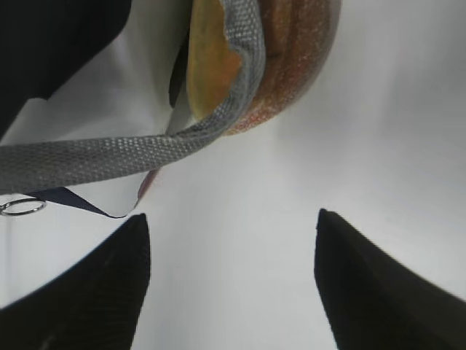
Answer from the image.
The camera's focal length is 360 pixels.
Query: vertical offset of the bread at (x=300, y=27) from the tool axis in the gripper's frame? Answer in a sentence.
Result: For the arm to point straight at the bread at (x=300, y=27), its up/down shift in the gripper's frame is 6.1 cm up.
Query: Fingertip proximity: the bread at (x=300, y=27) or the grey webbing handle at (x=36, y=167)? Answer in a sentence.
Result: It's the grey webbing handle.
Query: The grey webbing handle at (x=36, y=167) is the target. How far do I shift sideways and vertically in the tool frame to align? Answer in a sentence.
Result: It's 6.2 cm to the left and 2.4 cm up in the gripper's frame.
